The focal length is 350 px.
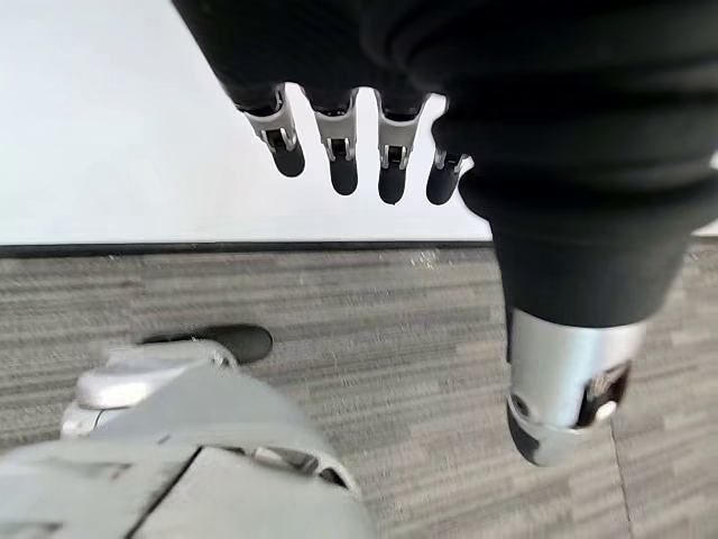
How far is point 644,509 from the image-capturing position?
0.820 meters

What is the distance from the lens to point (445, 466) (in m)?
0.664

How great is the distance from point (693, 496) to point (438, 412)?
0.798 metres

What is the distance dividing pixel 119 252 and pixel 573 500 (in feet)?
3.240

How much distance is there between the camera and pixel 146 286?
1.761ft

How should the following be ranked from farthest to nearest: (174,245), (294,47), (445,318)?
1. (445,318)
2. (174,245)
3. (294,47)

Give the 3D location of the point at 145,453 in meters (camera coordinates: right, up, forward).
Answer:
(-0.082, -0.061, 0.130)

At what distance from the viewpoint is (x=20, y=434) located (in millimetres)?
471

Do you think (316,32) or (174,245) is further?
(174,245)

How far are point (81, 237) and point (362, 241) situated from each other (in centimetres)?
39.7

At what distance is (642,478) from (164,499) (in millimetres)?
1087

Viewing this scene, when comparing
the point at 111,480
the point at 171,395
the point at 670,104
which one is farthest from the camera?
the point at 171,395

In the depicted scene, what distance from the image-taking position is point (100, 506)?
0.353ft

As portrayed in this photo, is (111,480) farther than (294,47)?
Yes

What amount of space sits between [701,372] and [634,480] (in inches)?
15.62

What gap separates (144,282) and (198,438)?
1.586 ft

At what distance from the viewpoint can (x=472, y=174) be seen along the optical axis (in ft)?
0.207

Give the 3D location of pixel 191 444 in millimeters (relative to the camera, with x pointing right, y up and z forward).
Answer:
(-68, -61, 138)

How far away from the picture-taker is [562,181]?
1.97 inches

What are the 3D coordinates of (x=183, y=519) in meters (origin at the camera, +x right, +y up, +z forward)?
(-0.057, -0.073, 0.110)

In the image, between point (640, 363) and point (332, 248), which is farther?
point (640, 363)

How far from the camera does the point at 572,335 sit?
0.065m

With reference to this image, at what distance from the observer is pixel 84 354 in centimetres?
50.5
